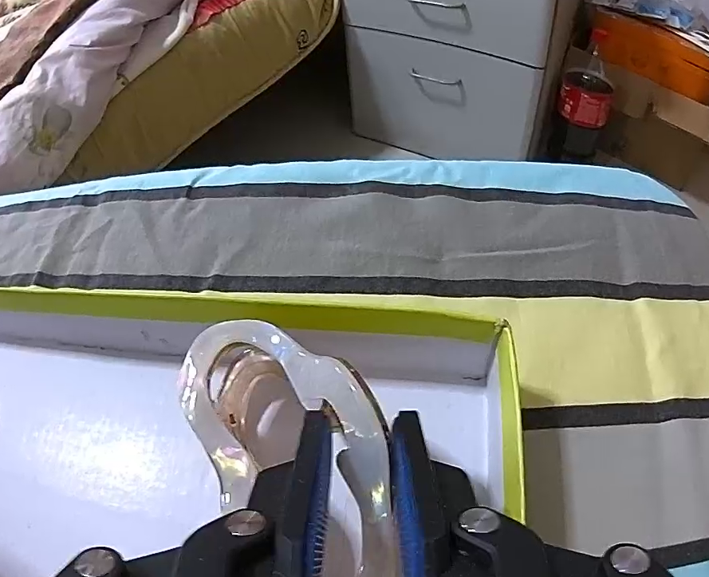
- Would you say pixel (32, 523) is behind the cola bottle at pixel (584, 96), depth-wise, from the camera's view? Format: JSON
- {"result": false}
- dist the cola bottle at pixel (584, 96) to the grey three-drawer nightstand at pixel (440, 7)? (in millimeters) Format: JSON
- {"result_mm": 309}
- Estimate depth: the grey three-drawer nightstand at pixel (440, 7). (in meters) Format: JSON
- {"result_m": 0.720}
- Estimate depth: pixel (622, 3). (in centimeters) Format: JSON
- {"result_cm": 78.8}
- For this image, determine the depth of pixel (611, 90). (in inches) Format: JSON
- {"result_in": 30.9}
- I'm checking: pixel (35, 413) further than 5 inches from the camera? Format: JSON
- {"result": true}
